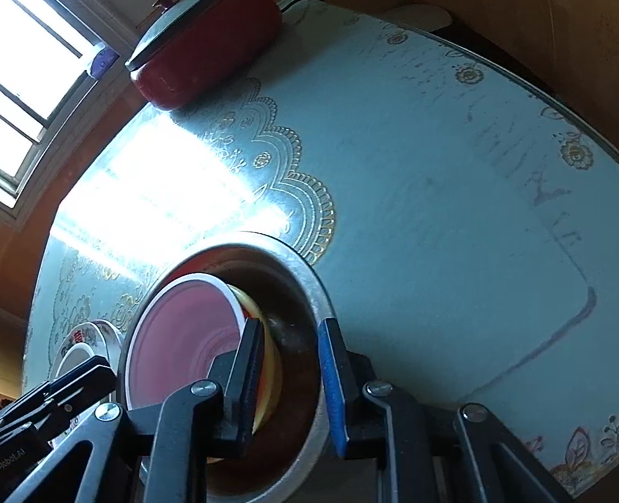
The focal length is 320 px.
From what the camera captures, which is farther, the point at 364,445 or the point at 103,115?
the point at 103,115

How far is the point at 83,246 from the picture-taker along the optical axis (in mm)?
510

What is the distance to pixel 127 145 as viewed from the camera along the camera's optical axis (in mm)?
643

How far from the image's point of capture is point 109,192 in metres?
0.55

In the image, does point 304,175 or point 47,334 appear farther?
point 47,334

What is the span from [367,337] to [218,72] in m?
0.49

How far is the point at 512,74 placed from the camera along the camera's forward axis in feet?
0.68

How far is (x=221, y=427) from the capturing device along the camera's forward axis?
2.76 inches

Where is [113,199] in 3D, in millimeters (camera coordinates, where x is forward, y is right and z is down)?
(520, -374, -97)

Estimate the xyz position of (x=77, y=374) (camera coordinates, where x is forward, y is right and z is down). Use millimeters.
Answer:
(174, -167, 92)

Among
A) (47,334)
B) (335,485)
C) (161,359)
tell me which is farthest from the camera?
(47,334)

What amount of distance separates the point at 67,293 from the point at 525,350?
0.66 meters

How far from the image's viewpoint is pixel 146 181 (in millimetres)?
464

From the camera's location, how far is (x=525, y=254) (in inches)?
6.17

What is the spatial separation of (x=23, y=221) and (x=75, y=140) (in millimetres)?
699

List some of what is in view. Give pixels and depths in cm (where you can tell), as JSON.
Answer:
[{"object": "red lidded pot", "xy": [205, 42], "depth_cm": 41.8}, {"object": "steel bowl", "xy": [319, 296], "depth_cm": 14.1}, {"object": "yellow bowl", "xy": [267, 368]}]

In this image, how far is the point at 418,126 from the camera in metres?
0.24

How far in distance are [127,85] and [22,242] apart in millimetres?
1281
